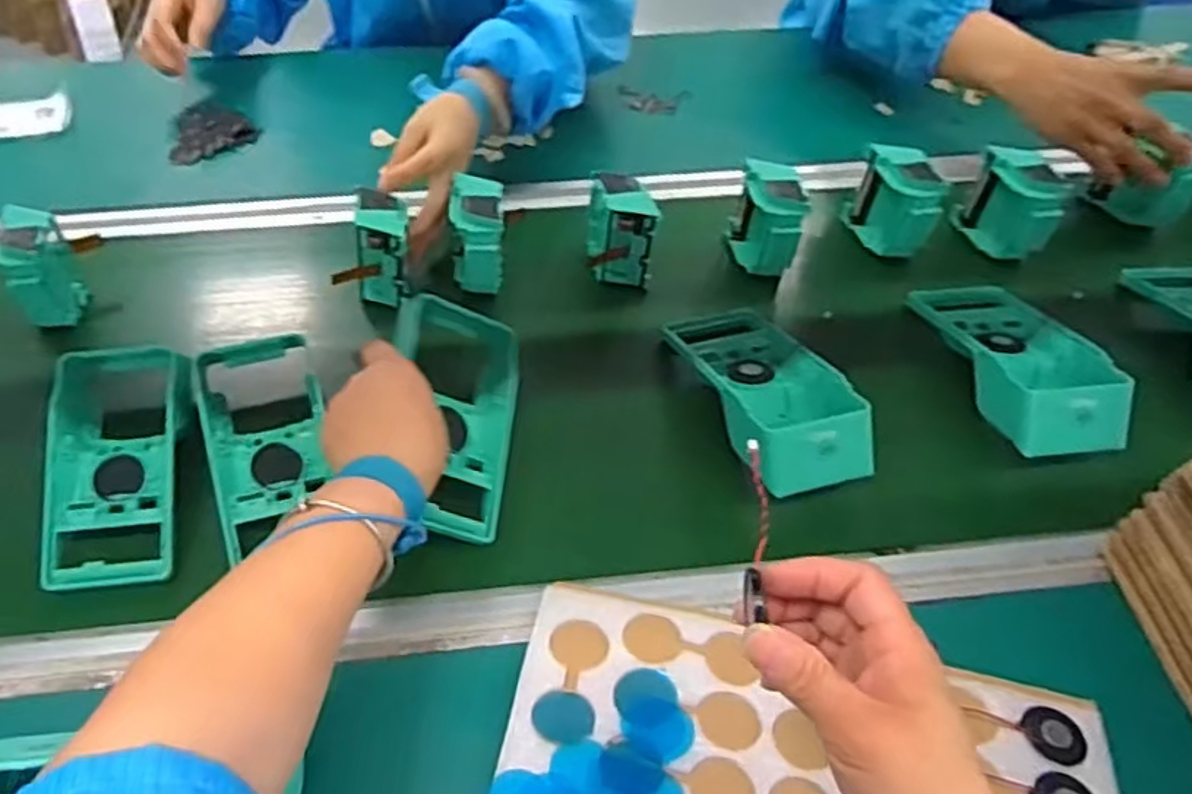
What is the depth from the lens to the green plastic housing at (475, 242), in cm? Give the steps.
Opposite edges: (475, 176), (475, 294)
Real span parallel to the image plane ≈ 9.8 cm
Apparent span = 294 - 176 = 118 px
Focal length ≈ 820 px
Depth = focal length · real span / apparent span = 820 · 9.8 / 118 = 68.1 cm
